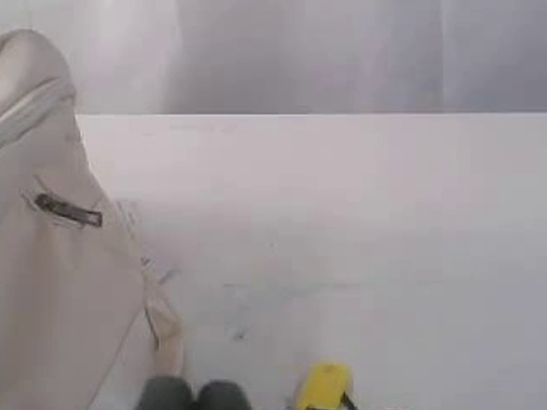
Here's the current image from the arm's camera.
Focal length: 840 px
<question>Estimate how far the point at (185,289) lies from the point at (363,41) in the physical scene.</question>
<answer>The actual distance between the point at (363,41) and the point at (185,289) is close to 0.322 meters.</answer>
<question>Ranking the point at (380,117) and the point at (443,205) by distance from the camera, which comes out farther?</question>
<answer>As for the point at (380,117) and the point at (443,205), the farther away is the point at (380,117).</answer>
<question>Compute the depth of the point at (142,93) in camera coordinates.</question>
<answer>From the lens, the point at (142,93) is about 0.832 meters away.</answer>
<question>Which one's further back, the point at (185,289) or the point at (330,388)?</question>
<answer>Checking the point at (185,289) against the point at (330,388), the farther from the camera turns out to be the point at (185,289).</answer>
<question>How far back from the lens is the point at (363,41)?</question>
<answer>Judging by eye, the point at (363,41) is 0.765 meters from the camera.</answer>
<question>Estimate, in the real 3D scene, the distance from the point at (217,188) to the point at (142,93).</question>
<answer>Straight-line distance, the point at (217,188) to the point at (142,93): 0.207 meters.</answer>
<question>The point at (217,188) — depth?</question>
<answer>Judging by eye, the point at (217,188) is 0.672 meters from the camera.</answer>
